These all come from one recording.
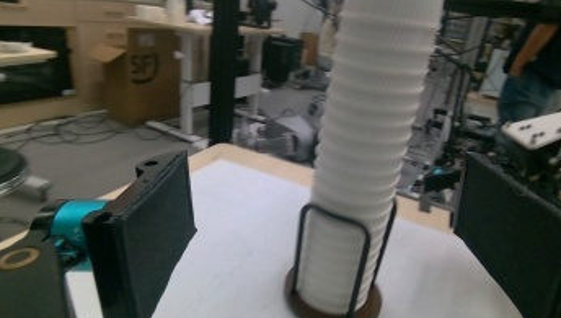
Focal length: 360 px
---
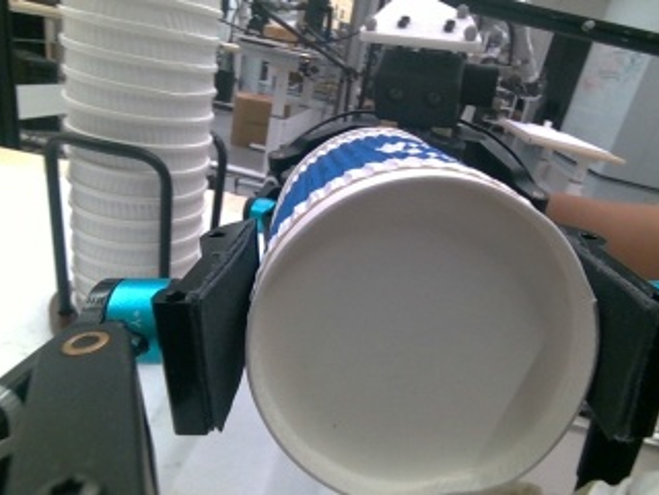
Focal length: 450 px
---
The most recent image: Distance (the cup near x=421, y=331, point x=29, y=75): 2.98 meters.
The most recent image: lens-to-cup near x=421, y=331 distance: 0.08 meters.
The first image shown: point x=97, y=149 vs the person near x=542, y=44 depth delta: 0.39 meters.
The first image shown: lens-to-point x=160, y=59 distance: 2.54 meters.
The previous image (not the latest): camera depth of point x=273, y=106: 3.40 meters.
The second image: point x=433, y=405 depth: 0.08 meters.
